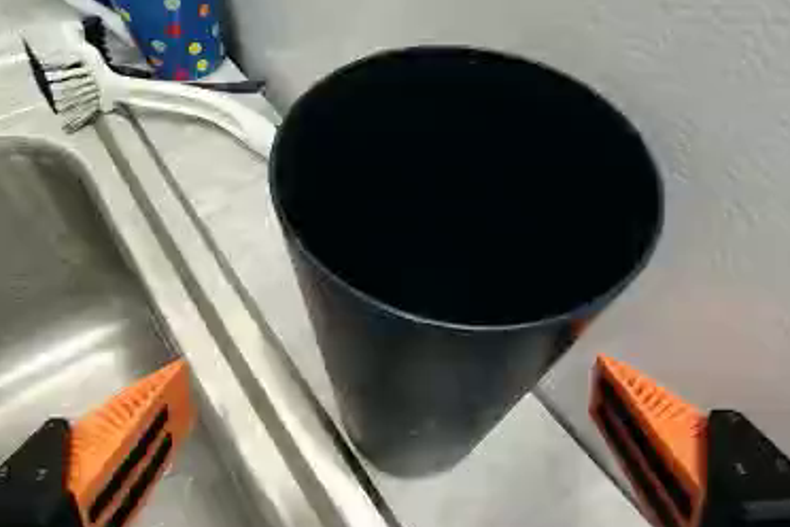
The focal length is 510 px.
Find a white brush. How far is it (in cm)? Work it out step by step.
Pixel: (77, 83)
Edges: (38, 80), (251, 109)
Span in the image = sqrt((251 - 38)^2 + (109 - 80)^2) = 215 px
Actual span: about 13.5 cm
Depth = focal length * actual span / span in the image = 510 * 13.5 / 215 = 32.0 cm
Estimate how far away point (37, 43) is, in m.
0.326
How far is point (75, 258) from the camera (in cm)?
42.0
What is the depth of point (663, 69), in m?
0.132
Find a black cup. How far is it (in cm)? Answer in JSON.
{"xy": [468, 200], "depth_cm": 17.2}
